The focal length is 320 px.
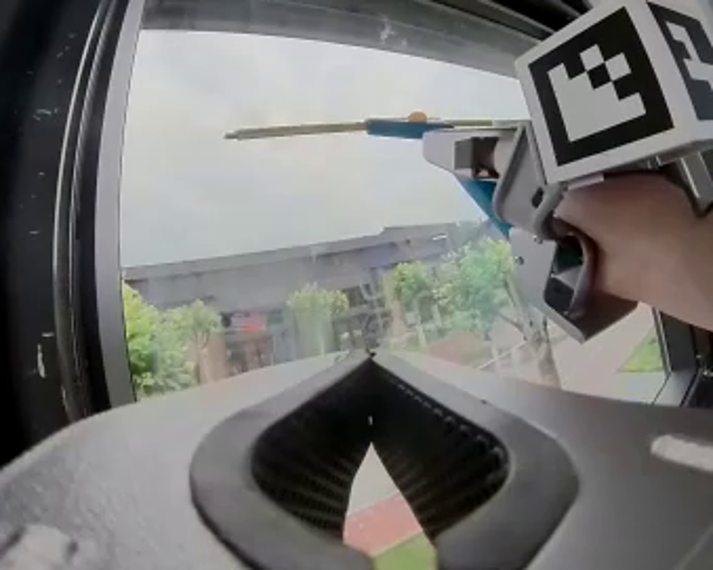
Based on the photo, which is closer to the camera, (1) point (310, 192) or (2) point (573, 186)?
(2) point (573, 186)

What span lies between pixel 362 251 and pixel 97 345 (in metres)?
0.24

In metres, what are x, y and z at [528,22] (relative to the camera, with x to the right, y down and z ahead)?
(0.298, -0.426, 0.372)

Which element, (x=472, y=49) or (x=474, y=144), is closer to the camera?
(x=474, y=144)

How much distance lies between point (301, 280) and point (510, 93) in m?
0.46

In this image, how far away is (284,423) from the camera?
78mm

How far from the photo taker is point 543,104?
111 millimetres

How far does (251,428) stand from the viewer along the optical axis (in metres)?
0.07

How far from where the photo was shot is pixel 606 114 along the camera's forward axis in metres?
0.09

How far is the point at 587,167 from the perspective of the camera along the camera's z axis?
0.10m

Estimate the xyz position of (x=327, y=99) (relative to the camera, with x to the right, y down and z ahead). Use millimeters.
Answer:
(-34, -202, 309)

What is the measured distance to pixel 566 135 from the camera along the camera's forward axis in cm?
10.7

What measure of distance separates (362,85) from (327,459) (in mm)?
371

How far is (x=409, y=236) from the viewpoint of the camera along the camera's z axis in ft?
1.13

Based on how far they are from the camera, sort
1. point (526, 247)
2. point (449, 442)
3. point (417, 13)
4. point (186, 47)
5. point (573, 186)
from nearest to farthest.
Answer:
point (449, 442), point (573, 186), point (526, 247), point (186, 47), point (417, 13)

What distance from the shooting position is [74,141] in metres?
0.12

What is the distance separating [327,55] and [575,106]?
0.32m
